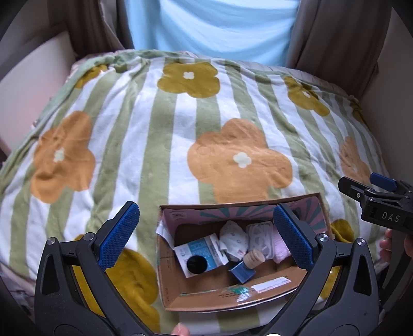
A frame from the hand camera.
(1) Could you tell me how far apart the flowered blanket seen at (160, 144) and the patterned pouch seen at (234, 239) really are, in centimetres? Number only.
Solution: 30.7
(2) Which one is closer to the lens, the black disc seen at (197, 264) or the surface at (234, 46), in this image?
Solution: black disc seen at (197, 264)
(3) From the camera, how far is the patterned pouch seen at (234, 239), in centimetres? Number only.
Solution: 29.3
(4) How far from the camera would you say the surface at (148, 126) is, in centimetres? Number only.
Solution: 44.8
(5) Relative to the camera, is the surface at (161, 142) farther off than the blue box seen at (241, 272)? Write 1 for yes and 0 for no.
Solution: 1
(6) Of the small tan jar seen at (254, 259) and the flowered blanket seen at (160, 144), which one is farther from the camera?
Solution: flowered blanket
